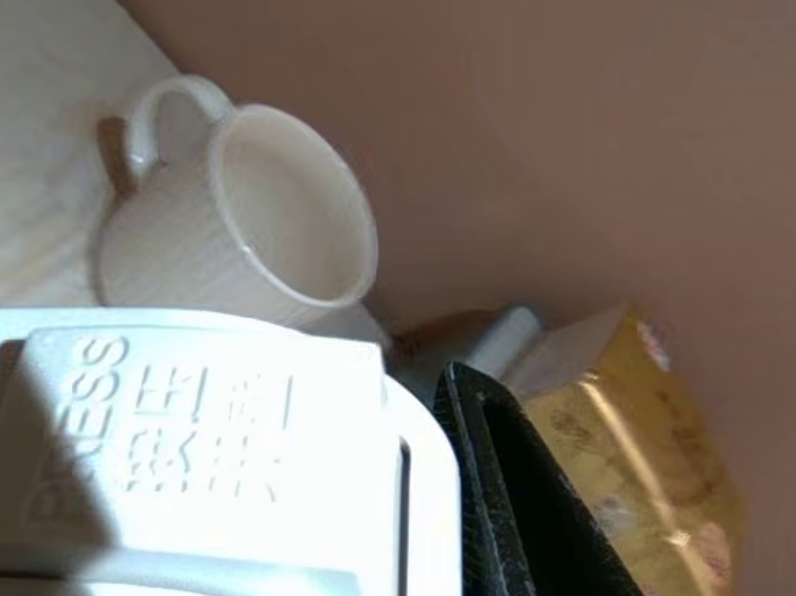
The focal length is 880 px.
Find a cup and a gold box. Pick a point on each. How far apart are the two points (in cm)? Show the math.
Cup: at (238, 236), depth ≈ 33.8 cm
Gold box: at (599, 393), depth ≈ 39.0 cm
Gap across the image ≈ 16.8 cm
Depth gap = 39.0 − 33.8 = 5.2 cm
Straight-line distance = √(gap across the image² + depth gap²) = √(16.8² + 5.2²) = 17.6 cm
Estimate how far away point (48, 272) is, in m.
0.385
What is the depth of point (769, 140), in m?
0.397
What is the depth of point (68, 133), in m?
0.413
